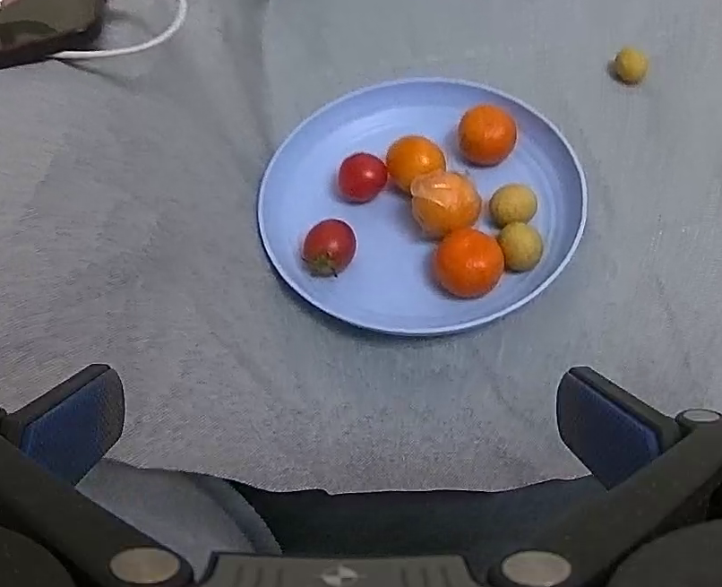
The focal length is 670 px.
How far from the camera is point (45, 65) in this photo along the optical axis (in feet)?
1.041

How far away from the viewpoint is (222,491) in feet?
1.003

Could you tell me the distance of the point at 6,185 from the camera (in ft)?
0.925

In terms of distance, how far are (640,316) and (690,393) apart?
0.056m

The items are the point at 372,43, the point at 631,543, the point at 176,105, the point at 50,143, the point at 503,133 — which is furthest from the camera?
the point at 372,43

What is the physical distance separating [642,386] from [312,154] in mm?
261

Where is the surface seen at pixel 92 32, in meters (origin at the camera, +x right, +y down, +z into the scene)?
(-0.146, -0.138, 0.320)

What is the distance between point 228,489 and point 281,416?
0.046m

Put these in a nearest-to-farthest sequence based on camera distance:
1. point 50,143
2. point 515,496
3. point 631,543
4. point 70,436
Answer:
1. point 631,543
2. point 70,436
3. point 50,143
4. point 515,496

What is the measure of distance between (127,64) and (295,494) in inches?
10.04

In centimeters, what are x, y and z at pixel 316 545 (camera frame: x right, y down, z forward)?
(-2.2, 13.3, 33.2)

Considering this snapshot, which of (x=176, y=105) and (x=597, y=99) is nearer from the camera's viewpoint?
(x=176, y=105)

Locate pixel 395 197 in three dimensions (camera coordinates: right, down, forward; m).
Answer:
(0.022, -0.062, 0.428)

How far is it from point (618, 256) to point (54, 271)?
1.046 ft

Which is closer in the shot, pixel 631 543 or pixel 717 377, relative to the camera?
pixel 631 543

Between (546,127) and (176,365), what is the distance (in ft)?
0.907

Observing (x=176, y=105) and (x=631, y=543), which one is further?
(x=176, y=105)

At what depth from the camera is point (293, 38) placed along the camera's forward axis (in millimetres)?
538

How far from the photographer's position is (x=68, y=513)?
0.071 metres

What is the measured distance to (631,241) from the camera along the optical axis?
1.298 ft

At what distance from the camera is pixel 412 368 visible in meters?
0.370

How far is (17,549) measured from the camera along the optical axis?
61 mm

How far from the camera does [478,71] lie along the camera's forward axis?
495 millimetres
